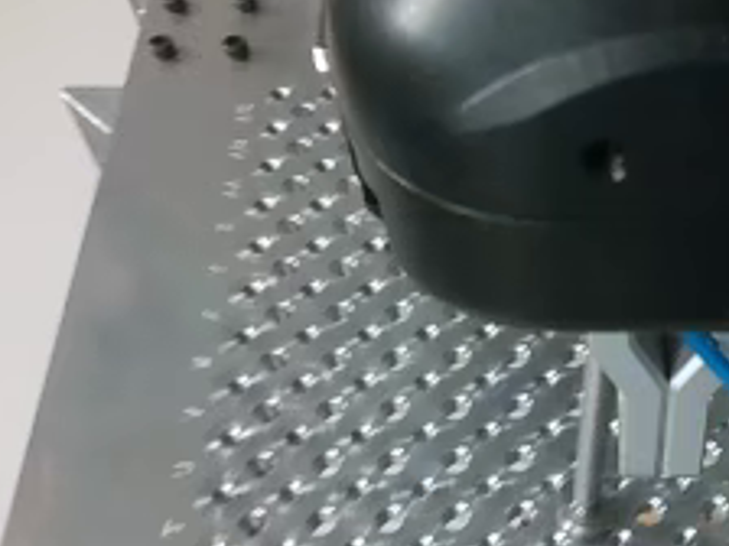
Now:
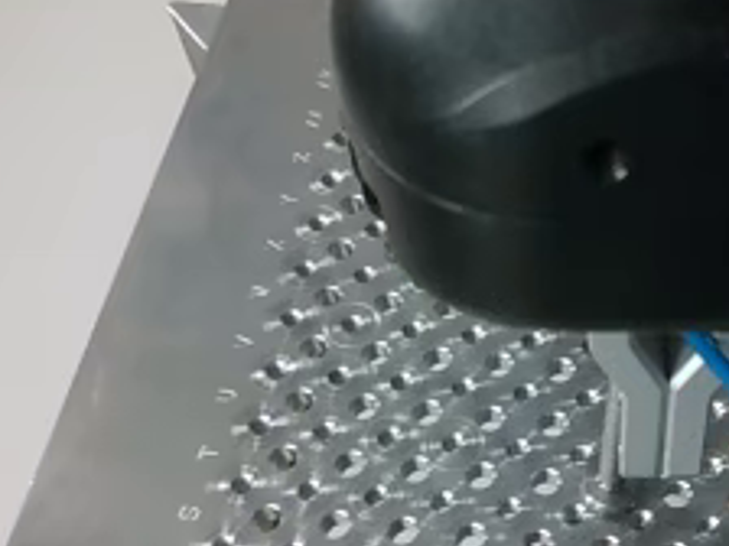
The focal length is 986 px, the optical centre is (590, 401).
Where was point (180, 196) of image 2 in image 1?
[107, 275]
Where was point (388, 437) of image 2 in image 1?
[356, 490]
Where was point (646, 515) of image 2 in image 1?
[623, 535]
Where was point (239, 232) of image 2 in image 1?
[173, 305]
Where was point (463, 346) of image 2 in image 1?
[418, 393]
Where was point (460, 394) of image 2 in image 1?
[423, 441]
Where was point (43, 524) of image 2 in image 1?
out of view
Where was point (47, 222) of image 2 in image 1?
out of view
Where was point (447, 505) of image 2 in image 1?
out of view
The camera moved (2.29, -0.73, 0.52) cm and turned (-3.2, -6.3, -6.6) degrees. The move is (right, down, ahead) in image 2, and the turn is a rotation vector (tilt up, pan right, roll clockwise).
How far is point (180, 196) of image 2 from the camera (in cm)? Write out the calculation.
In image 1: (107, 275)
Lens distortion: small
Without the rotation = (107, 275) rotated by (3.2, 6.3, 6.6) degrees = (251, 179)
Shift in x = 251 - 180 = 71 px
Pixels from centre = 251 - 590 = -339 px
Depth = (focal length × move right - pixels from centre × move ahead) / shift = (986 × 2.29 - (-339) × 0.52) / 71 = (2257.94 - (-176.28)) / 71 = 2434.22 / 71 = 34.3 cm
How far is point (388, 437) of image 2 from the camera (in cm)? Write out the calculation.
In image 1: (356, 490)
Lens distortion: small
Without the rotation = (356, 490) rotated by (3.2, 6.3, 6.6) degrees = (463, 413)
Shift in x = 463 - 388 = 75 px
Pixels from centre = 463 - 590 = -127 px
Depth = (focal length × move right - pixels from centre × move ahead) / shift = (986 × 2.29 - (-127) × 0.52) / 75 = (2257.94 - (-66.04)) / 75 = 2323.98 / 75 = 31.0 cm
